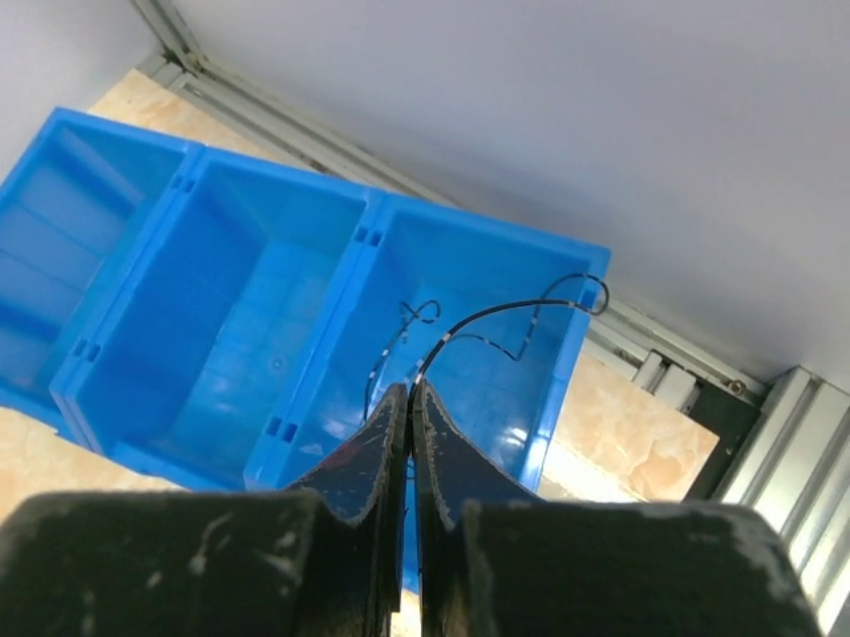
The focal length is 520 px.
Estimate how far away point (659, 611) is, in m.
0.030
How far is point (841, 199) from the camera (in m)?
0.255
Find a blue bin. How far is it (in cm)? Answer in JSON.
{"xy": [173, 378], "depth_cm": 41.8}
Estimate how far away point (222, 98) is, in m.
0.600
